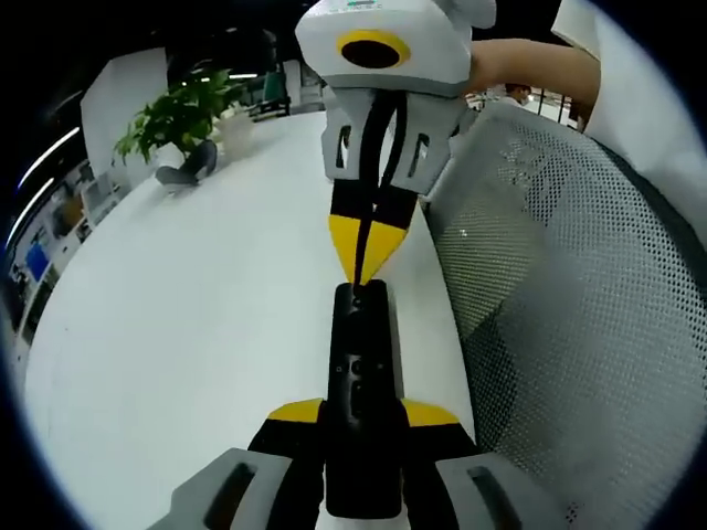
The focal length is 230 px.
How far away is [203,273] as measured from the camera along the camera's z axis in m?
0.20

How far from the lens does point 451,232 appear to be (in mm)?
227

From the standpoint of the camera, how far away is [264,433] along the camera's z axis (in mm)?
68

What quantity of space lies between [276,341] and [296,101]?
6144mm

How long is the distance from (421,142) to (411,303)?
115mm

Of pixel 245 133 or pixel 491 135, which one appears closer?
pixel 491 135

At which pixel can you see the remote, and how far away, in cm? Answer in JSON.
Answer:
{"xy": [361, 399], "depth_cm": 10.9}

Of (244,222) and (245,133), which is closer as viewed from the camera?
(244,222)

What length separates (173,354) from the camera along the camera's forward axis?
14.1 cm

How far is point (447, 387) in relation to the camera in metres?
0.13

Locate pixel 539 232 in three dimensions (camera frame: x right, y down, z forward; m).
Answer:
(0.134, -0.039, 0.141)

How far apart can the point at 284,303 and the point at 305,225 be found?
0.351 ft

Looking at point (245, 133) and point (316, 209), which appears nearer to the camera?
point (316, 209)

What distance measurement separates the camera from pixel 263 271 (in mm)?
204

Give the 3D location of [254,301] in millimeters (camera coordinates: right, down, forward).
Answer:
(-93, 16, 180)

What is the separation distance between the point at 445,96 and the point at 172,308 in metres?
0.28

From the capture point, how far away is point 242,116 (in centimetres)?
39.9

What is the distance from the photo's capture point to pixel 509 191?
168 millimetres
